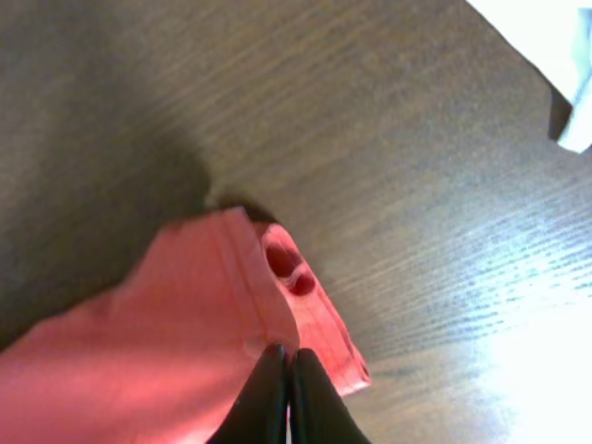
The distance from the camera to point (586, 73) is 18.1 centimetres.
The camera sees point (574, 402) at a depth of 23.7 centimetres.
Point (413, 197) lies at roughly 21.1 centimetres from the camera.
